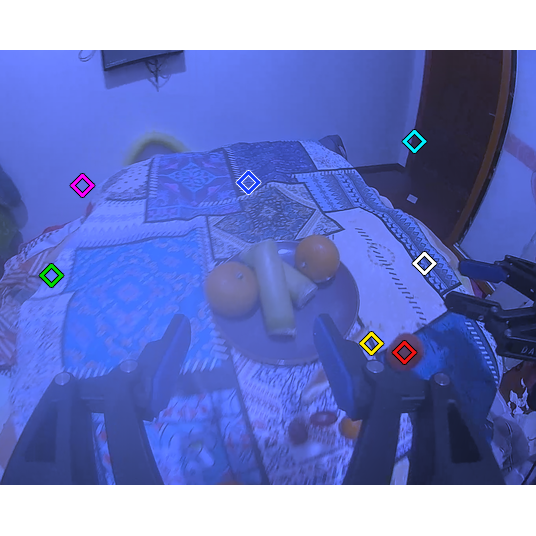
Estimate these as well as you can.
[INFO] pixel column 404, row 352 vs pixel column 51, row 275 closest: pixel column 404, row 352
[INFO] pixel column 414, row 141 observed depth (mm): 1659
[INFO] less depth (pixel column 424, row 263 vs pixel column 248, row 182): pixel column 424, row 263
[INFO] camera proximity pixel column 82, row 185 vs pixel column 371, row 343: pixel column 371, row 343
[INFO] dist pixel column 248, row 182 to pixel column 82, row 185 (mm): 1110
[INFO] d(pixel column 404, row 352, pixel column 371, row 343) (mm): 49
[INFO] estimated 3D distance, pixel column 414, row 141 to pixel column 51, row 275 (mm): 2452
